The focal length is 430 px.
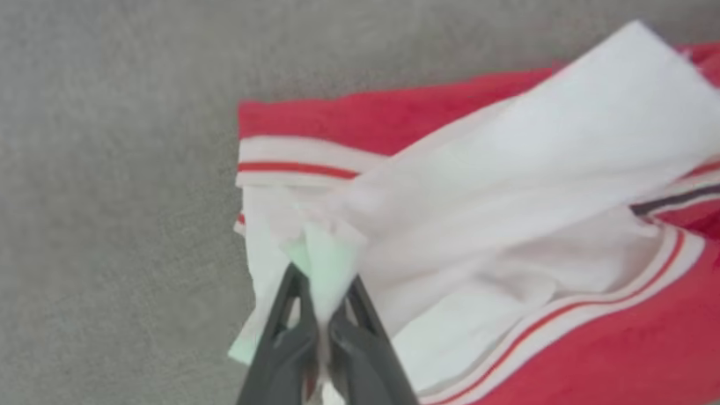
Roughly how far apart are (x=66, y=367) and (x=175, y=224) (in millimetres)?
88

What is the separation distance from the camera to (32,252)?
0.620 feet

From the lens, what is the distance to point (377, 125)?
0.178m

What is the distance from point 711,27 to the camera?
0.647 feet

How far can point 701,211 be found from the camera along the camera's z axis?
188 millimetres

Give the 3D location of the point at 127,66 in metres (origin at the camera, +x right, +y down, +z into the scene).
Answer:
(-0.109, -0.064, 0.190)

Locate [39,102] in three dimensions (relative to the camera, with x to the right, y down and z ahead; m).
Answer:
(-0.153, -0.048, 0.190)

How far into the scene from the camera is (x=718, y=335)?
0.644 ft

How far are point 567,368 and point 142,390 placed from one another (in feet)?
0.630

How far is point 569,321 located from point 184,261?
0.554ft

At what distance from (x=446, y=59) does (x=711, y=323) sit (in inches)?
6.46

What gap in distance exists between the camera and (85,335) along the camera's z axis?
189 millimetres

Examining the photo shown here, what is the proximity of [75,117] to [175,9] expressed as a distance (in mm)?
69

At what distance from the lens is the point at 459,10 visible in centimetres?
19.3

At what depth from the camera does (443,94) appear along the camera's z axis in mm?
188

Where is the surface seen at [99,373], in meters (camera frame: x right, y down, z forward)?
(-0.123, 0.081, 0.190)

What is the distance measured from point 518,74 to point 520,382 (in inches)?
5.26

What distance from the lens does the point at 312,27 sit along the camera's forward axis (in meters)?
0.192
